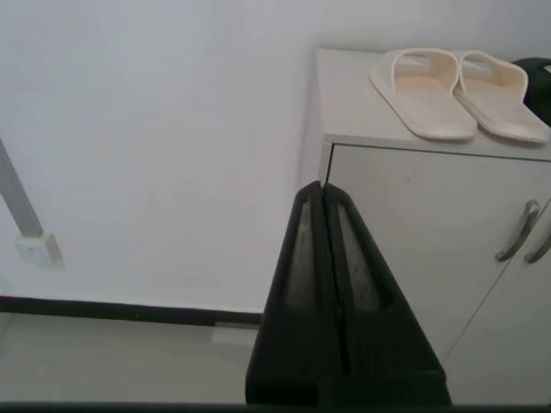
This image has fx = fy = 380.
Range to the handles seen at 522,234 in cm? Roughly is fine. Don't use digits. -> thirty-eight centimetres
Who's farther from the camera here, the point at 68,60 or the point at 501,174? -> the point at 68,60
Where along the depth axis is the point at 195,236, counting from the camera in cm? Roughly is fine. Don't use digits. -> seventy-eight centimetres
